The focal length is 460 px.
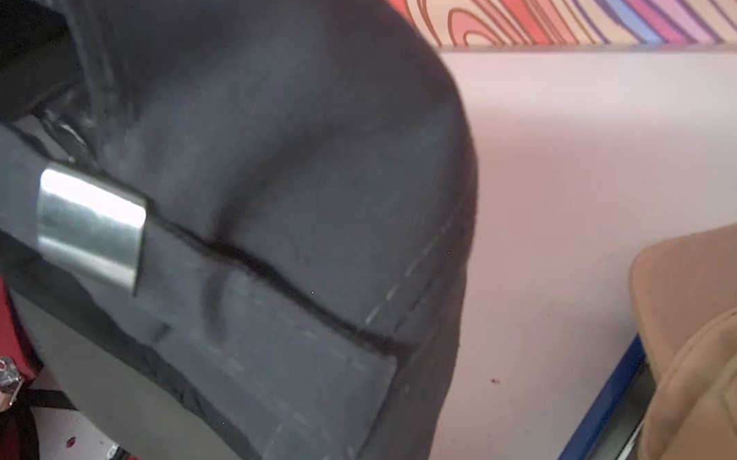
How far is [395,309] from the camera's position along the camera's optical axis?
3.00 inches

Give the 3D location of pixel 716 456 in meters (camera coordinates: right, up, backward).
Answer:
(0.112, -0.069, -0.150)

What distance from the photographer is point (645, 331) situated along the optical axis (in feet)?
0.671

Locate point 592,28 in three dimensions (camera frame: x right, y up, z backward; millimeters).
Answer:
(210, 176, -449)

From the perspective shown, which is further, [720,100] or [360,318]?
[720,100]

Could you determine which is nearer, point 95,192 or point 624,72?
point 95,192

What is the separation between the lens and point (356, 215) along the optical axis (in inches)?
2.91

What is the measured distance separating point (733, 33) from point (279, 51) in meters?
0.464

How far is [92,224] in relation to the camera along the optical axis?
0.072 m

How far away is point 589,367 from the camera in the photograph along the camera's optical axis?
0.259 m

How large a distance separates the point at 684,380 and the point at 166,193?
193mm

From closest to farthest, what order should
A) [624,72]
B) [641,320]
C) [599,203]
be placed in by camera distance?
[641,320]
[599,203]
[624,72]

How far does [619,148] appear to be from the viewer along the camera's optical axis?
349mm

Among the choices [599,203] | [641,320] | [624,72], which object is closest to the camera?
[641,320]

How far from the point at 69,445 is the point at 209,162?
385mm

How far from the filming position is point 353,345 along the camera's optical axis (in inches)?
2.85

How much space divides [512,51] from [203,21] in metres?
0.462

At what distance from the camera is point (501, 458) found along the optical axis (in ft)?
0.797

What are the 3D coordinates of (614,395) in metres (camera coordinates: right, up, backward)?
(0.118, -0.075, -0.223)

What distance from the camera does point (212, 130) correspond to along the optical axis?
69 mm

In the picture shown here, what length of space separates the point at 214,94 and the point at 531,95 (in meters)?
0.401

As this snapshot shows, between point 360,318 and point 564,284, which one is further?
point 564,284
